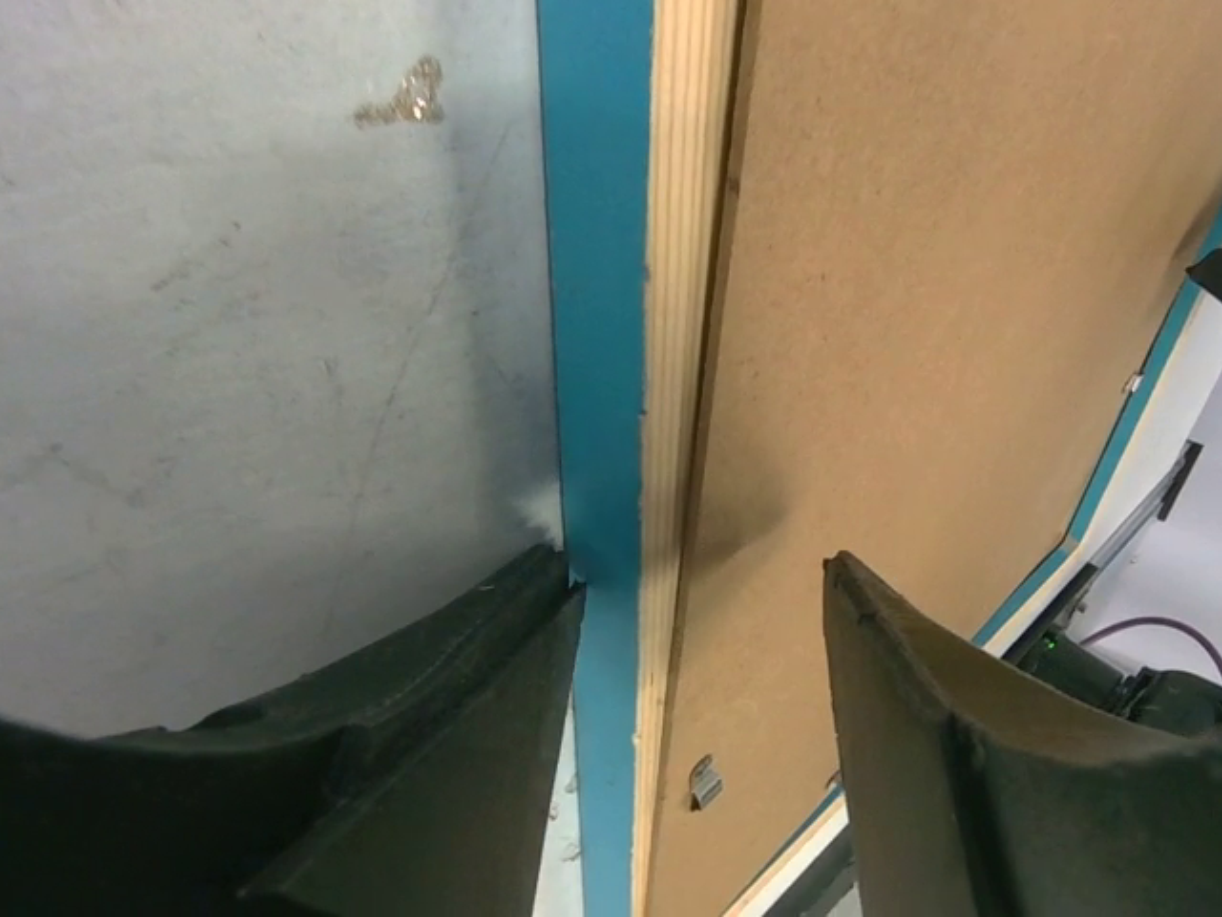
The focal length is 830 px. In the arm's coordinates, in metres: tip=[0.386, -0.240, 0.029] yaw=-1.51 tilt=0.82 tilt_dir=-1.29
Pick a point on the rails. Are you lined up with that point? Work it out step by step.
Rails: at (703, 780)
Where the gripper would land if it went straight down: (692, 562)
Offset right in the image ≈ 0.005 m
Offset up in the image ≈ -0.090 m
Image right, in the arm's axes = (cos(yaw), sin(yaw)) = (cos(-1.51), sin(-1.51)) = (0.061, -0.998)
Image up, in the arm's axes = (-sin(yaw), cos(yaw)) = (0.998, 0.061)
Move = offset right * image right + offset up * image up = 0.005 * (0.061, -0.998) + (-0.090) * (0.998, 0.061) = (-0.090, -0.010) m
Goal = tip + move = (0.386, -0.240) + (-0.090, -0.010) = (0.296, -0.250) m
Length of the move = sqrt((-0.090)^2 + (-0.010)^2) = 0.091 m
Lined up (within 0.02 m)? 0.091 >= 0.02, so no
